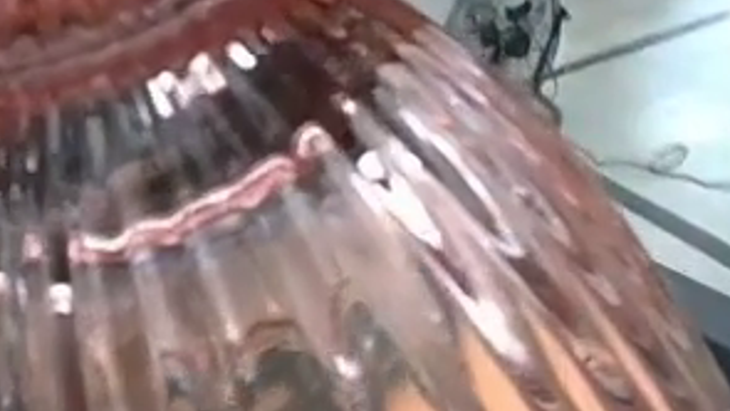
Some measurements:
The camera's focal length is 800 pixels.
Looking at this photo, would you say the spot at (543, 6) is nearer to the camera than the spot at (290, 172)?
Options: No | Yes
No

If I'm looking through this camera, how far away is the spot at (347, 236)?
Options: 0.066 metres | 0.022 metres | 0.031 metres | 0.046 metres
0.066 metres

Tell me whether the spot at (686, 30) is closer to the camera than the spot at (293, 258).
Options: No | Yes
No

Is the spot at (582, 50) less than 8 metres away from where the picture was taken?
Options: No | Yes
Yes

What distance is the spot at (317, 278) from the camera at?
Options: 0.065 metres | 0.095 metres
0.065 metres

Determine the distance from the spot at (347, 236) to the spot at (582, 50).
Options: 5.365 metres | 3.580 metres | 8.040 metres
3.580 metres

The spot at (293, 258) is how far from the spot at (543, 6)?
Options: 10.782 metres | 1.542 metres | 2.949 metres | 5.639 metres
2.949 metres

